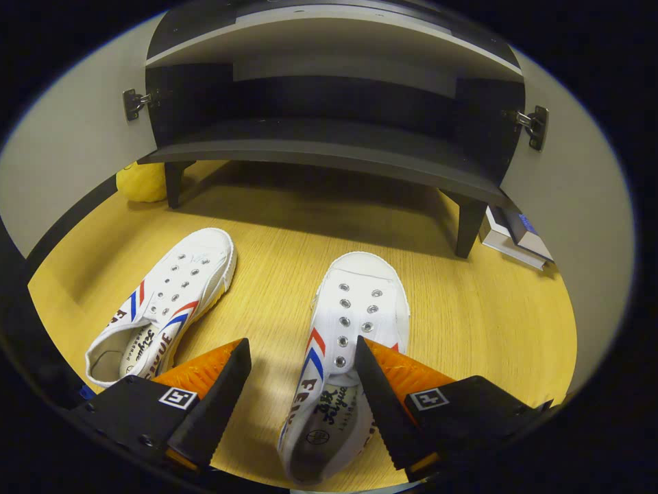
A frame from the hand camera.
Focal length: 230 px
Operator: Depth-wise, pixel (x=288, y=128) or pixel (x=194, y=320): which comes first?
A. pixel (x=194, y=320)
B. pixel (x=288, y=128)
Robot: A. pixel (x=194, y=320)
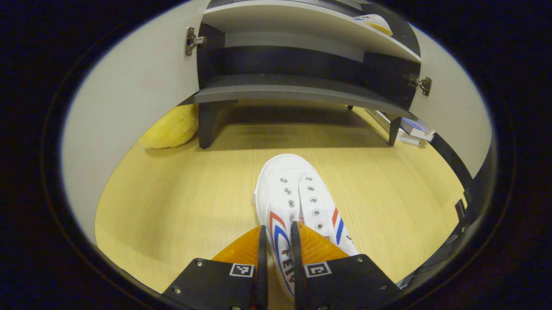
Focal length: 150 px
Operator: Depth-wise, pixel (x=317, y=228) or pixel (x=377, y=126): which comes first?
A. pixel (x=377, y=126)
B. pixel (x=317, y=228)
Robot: B. pixel (x=317, y=228)
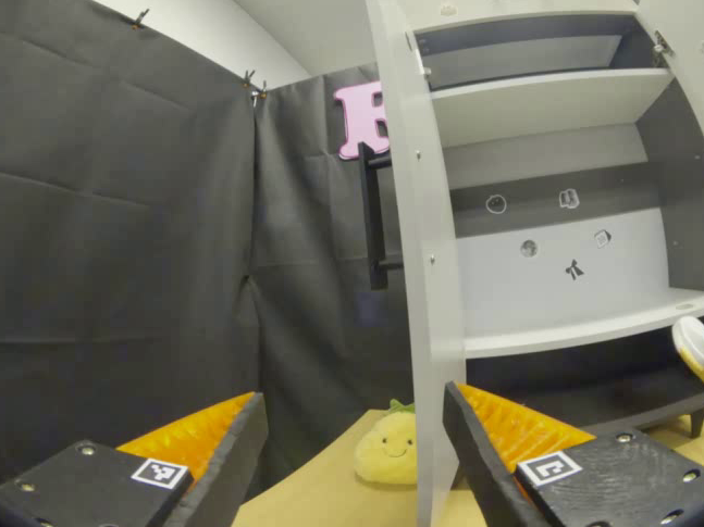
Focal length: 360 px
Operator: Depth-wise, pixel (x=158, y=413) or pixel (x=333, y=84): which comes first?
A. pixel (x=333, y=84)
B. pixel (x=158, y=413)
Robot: B. pixel (x=158, y=413)
